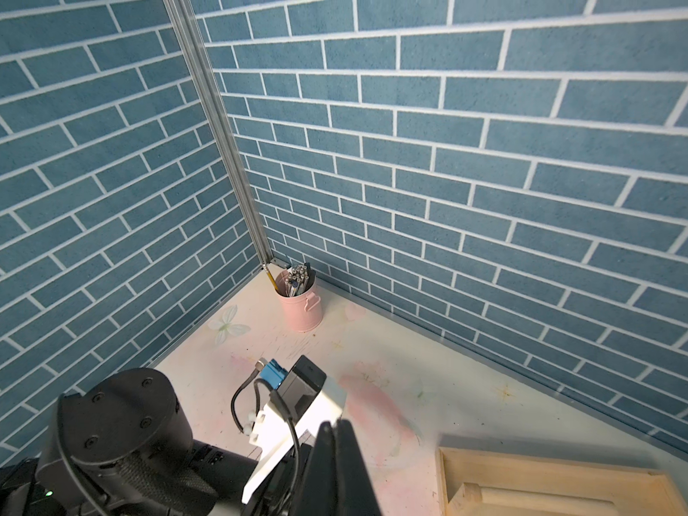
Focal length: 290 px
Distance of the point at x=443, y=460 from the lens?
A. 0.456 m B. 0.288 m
A
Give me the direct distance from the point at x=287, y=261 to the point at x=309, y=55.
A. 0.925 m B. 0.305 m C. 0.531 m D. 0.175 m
C
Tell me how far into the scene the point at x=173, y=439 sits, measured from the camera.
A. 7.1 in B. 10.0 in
A
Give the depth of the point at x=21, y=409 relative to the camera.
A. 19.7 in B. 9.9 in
A
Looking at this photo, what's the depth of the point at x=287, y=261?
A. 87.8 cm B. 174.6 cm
A
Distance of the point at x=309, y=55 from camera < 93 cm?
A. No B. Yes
B
